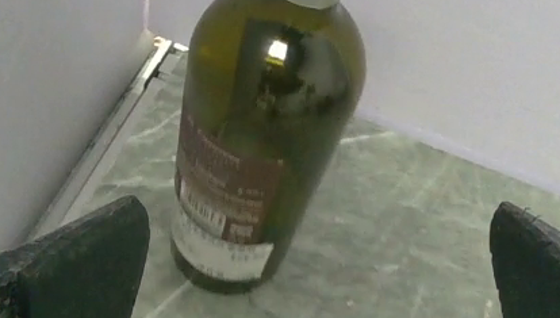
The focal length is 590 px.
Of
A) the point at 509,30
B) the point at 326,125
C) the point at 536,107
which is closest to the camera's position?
the point at 326,125

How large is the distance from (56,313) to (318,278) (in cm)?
29.4

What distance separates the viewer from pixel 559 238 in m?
0.107

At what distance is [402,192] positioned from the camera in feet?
1.439

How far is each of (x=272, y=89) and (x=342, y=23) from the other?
0.036 m

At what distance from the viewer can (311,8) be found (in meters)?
0.202

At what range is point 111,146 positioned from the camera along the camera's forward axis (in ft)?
1.369

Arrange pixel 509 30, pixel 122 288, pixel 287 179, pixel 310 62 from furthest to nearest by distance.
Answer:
pixel 509 30 → pixel 287 179 → pixel 310 62 → pixel 122 288

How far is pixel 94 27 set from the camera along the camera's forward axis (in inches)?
15.10

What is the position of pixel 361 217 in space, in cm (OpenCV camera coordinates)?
(6.0, 4.2, 42.0)

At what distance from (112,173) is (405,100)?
0.222m

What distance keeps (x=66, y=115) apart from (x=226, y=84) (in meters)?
0.200

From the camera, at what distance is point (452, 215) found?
1.429 feet

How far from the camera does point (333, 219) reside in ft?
1.360

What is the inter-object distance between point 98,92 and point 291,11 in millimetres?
258

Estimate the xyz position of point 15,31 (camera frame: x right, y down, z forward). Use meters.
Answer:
(-0.127, -0.062, 0.294)

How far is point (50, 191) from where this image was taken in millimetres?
389

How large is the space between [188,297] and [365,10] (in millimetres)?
224

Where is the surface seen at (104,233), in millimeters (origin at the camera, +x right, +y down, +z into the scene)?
(-36, 15, 126)

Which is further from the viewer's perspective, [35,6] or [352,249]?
[352,249]

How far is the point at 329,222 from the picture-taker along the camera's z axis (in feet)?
1.351

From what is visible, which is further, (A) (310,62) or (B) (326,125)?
(B) (326,125)

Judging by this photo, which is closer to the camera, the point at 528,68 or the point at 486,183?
the point at 528,68
